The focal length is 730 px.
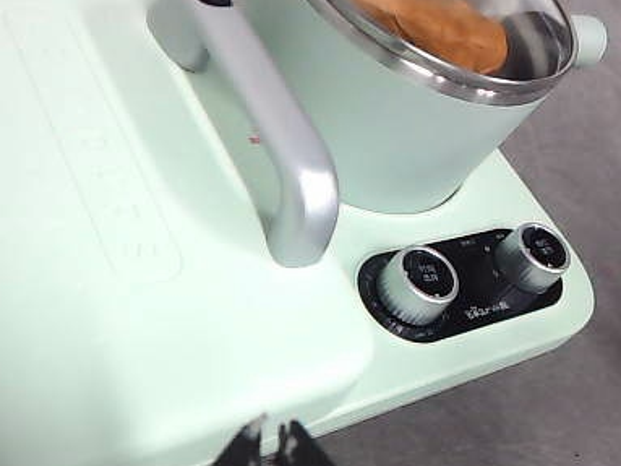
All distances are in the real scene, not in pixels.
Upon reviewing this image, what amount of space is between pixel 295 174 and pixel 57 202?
87 mm

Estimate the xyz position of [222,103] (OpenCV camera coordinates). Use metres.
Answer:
(-0.039, -0.057, 0.328)

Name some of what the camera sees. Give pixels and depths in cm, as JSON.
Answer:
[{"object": "flat griddle cover", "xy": [51, 205], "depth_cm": 26.0}, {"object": "chrome handle", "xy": [268, 124], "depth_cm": 28.3}, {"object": "potato", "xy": [425, 17], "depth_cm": 35.8}]

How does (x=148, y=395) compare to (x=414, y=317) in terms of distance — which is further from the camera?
(x=414, y=317)

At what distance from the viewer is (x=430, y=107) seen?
1.080 ft

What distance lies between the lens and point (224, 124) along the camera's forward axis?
0.321 meters

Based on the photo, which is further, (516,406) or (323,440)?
(516,406)

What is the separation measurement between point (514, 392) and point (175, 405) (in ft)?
0.811

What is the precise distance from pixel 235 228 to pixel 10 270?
0.287 feet

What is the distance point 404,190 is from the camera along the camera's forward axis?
37.1 cm

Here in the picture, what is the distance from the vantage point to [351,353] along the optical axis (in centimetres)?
27.8

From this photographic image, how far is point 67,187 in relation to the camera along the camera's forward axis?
0.879ft

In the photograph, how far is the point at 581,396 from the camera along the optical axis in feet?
1.446

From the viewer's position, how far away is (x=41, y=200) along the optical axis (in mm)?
260

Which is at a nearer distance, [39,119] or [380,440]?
[39,119]

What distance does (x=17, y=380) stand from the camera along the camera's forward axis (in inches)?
8.53

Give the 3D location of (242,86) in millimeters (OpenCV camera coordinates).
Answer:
(-27, -58, 293)

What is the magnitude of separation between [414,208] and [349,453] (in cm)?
12.9
